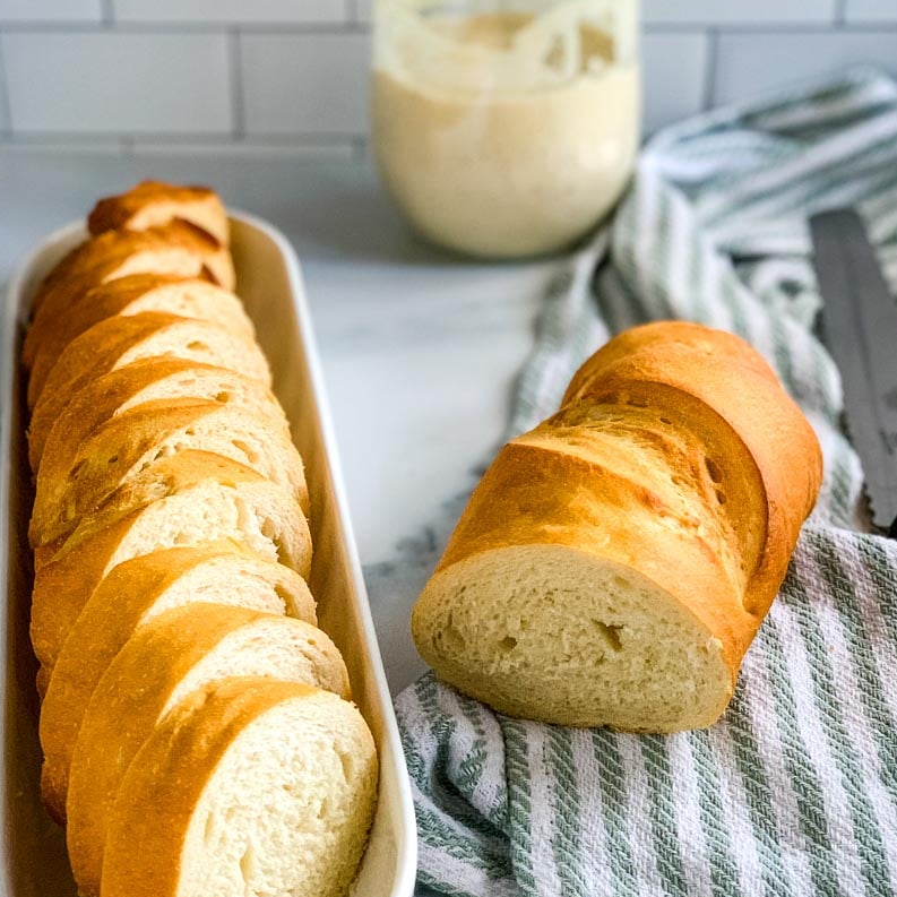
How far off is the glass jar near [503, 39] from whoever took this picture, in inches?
About 35.0 in.
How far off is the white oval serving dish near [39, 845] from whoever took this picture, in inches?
About 24.1 in.
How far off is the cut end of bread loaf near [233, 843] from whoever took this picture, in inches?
About 22.6 in.
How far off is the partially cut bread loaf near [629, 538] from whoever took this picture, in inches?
About 25.4 in.
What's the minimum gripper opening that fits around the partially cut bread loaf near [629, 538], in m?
About 0.088 m.
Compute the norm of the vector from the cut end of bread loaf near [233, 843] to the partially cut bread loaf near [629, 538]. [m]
About 0.143 m.
